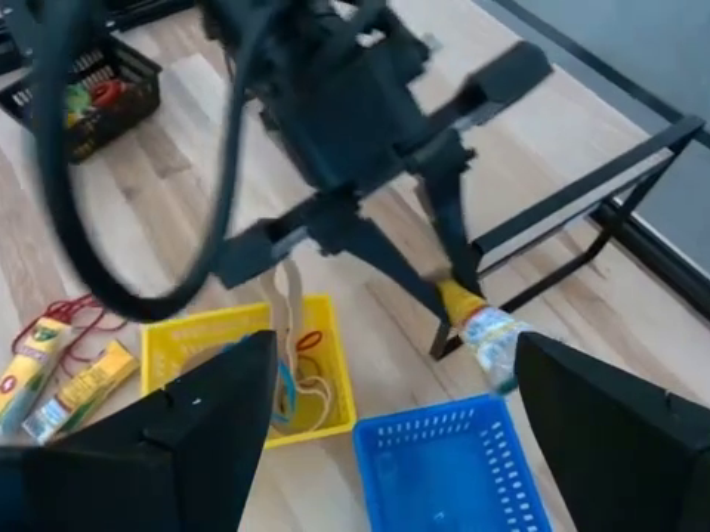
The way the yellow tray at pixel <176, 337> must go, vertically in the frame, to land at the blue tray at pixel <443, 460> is down.
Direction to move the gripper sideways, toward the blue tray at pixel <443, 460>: right.
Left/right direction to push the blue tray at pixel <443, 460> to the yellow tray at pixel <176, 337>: left.
